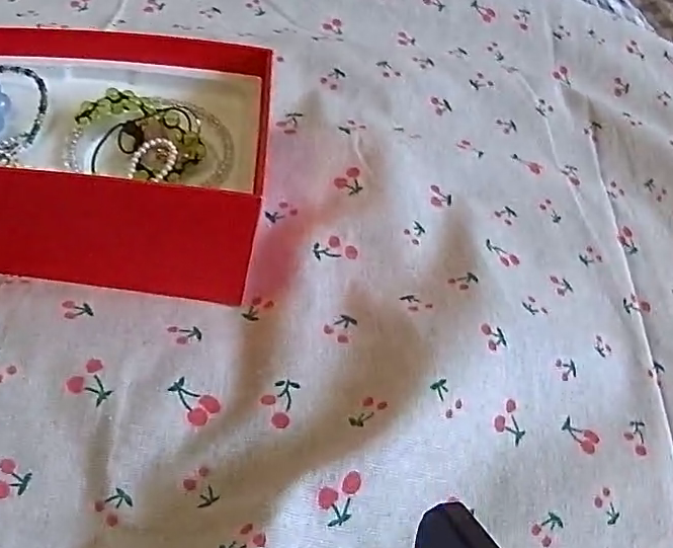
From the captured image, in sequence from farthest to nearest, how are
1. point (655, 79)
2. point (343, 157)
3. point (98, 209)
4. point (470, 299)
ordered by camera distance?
point (655, 79) > point (343, 157) > point (470, 299) > point (98, 209)

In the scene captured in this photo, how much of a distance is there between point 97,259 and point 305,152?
0.385 ft

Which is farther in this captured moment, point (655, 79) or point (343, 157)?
point (655, 79)

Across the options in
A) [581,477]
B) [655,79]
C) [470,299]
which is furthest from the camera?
[655,79]

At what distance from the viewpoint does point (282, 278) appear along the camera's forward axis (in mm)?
243

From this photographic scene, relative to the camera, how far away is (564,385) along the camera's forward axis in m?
0.239

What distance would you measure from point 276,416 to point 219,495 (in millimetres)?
33

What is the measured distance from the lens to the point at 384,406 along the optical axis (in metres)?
0.202

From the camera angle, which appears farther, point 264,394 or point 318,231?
point 318,231

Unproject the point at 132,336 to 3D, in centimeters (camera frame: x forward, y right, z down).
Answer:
(20.9, -7.1, 2.2)

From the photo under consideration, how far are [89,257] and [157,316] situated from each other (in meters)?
0.033

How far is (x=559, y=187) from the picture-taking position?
31.7cm

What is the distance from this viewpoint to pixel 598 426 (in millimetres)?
234

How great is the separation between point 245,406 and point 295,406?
0.017 m

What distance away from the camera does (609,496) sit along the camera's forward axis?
212mm

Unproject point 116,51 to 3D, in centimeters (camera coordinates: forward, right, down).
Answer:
(24.3, -8.8, -9.7)

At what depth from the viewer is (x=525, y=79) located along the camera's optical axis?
35.2 centimetres

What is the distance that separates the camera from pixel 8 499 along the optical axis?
16.5cm

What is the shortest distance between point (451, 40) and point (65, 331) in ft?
1.013

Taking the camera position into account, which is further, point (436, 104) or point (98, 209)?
point (436, 104)

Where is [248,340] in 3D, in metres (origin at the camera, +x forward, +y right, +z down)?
(0.222, -0.032, 0.024)

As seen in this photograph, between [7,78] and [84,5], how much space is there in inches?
5.52

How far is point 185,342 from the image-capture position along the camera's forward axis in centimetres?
21.3
